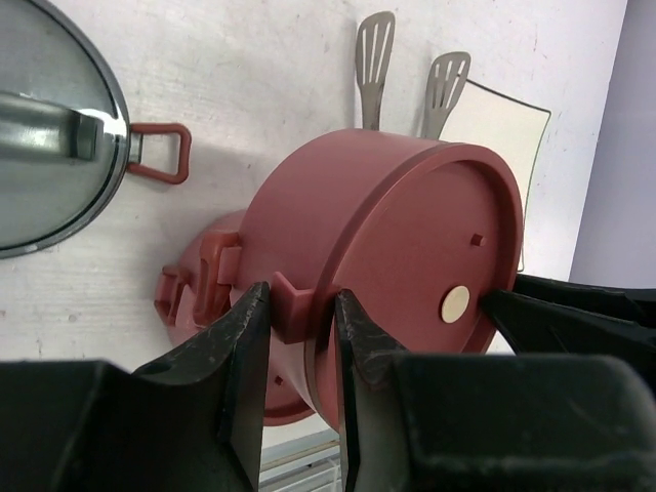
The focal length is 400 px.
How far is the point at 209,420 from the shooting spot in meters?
0.063

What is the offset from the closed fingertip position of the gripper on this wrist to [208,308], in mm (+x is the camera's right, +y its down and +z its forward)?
(-42, 8, 22)

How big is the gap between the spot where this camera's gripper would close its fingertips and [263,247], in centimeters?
3.0

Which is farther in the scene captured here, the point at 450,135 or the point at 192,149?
the point at 450,135

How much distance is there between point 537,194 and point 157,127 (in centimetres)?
54.6

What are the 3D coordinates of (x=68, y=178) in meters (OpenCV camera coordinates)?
(-0.145, -0.041, 0.228)

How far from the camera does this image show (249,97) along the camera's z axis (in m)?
0.292

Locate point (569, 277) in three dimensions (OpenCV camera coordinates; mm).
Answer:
(475, 52, 761)

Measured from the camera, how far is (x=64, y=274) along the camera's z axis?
9.46 inches

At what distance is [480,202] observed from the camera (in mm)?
195

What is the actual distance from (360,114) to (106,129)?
21.1 cm

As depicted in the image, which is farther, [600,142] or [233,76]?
[600,142]

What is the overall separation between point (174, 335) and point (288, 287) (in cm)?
16.3

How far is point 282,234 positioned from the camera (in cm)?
16.0

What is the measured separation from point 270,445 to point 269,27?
0.350 m

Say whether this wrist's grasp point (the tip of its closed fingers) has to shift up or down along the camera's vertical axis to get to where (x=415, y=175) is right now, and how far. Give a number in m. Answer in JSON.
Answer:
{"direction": "up", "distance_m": 0.044}

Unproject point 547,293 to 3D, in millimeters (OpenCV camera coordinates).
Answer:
(133, 26, 234)

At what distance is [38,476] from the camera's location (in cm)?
3.1

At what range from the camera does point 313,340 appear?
14.1 centimetres

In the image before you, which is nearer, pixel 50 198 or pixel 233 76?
pixel 50 198

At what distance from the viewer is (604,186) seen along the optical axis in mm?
723

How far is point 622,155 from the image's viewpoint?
0.705 m

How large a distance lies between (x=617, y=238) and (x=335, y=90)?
64.5cm

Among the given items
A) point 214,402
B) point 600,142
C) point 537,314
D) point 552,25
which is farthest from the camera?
point 600,142

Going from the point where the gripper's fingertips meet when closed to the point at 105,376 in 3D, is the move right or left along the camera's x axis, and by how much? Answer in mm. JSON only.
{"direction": "left", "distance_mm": 16}

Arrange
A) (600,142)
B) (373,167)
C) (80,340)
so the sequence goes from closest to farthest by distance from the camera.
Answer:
(373,167), (80,340), (600,142)

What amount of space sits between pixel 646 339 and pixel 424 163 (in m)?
0.138
